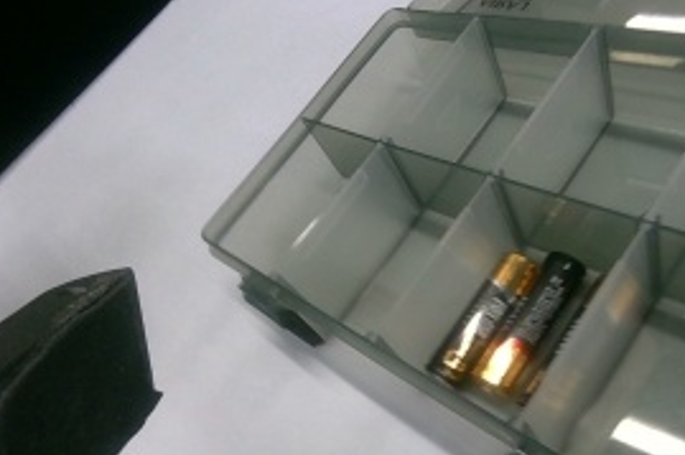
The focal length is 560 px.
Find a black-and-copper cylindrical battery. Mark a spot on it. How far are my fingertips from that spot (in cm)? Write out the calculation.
Where the fingertips would meet: pixel (424, 329), depth ≈ 11.2 cm
Black-and-copper cylindrical battery: pixel (508, 354), depth ≈ 17.5 cm
Forward = object depth − fingertip depth = 17.5 − 11.2 = 6.3 cm
Right of the fingertips ≈ 3.1 cm
Down from the fingertips ≈ 1.2 cm
Straight-line distance = √(forward² + right² + down²) = √(6.3² + 3.1² + 1.2²) = 7.1 cm
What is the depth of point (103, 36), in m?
0.488
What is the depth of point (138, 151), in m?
0.359
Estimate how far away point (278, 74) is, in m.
0.334
